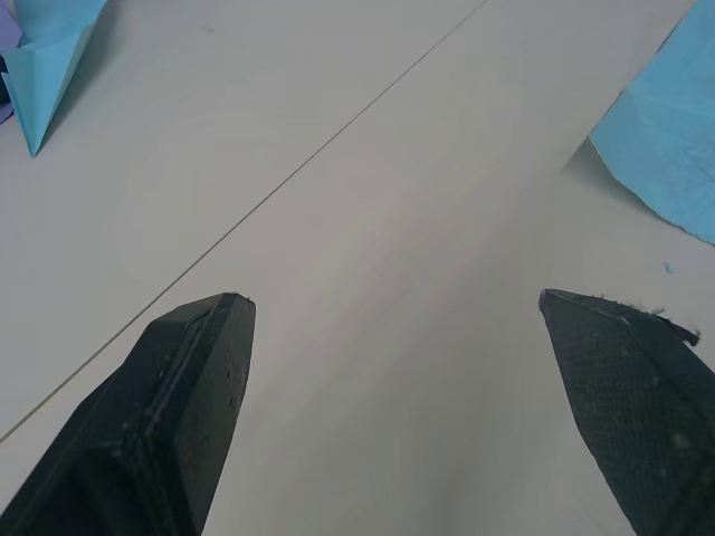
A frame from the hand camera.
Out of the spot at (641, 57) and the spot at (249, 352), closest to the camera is the spot at (249, 352).
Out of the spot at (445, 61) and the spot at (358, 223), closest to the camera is the spot at (358, 223).
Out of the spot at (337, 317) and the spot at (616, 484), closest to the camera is the spot at (616, 484).
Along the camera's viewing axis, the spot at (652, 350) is 65mm out.
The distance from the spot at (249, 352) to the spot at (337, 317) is 105mm.
